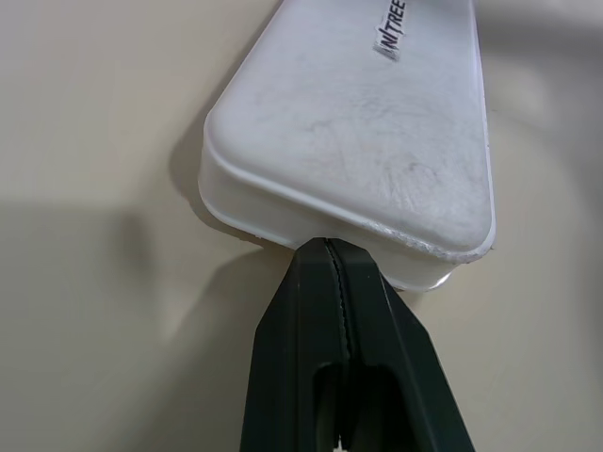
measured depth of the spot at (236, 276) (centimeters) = 10
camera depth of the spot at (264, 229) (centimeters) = 10
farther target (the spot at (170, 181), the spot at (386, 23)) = spot at (386, 23)
